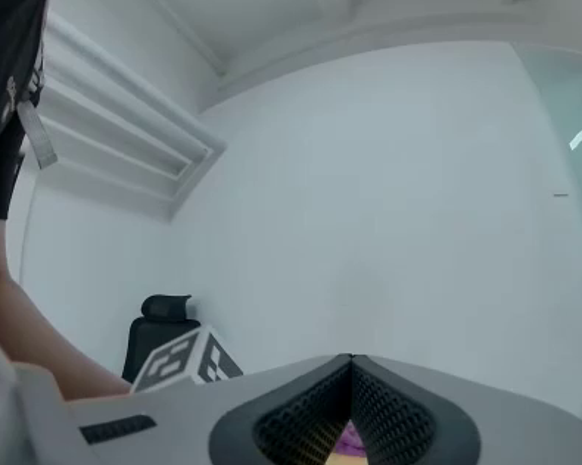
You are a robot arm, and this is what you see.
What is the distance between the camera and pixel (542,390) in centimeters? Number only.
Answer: 38.6
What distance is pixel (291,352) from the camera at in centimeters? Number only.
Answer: 98.0
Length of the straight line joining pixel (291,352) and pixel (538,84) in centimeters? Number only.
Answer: 191.0
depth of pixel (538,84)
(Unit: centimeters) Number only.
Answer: 59.2
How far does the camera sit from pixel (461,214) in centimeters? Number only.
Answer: 73.4
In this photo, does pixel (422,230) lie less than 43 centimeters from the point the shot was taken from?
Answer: no
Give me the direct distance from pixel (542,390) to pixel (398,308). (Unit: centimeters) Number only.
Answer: 75.6
